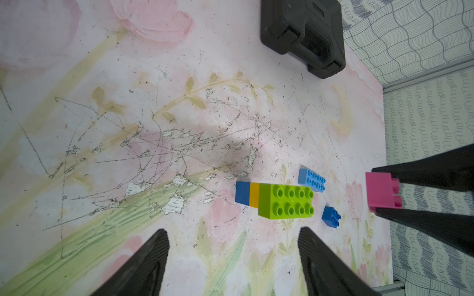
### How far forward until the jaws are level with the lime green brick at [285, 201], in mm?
65 mm

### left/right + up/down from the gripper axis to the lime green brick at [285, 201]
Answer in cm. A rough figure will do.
right 5 cm, down 4 cm

